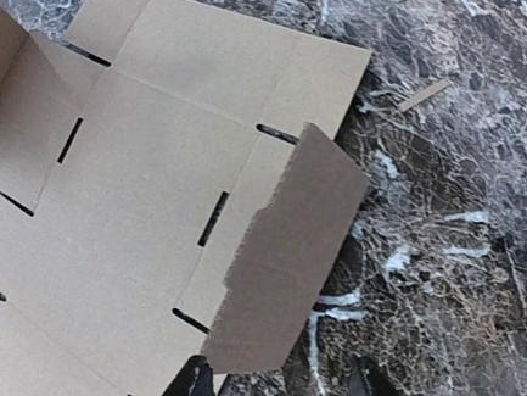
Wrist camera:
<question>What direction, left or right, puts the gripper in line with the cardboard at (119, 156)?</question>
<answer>left</answer>
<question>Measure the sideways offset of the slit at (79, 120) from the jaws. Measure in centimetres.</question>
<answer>12.3 cm to the left</answer>
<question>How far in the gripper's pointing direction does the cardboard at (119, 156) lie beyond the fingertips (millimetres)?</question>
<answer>about 140 mm</answer>
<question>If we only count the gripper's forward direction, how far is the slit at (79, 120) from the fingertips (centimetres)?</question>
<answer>about 15.8 cm</answer>
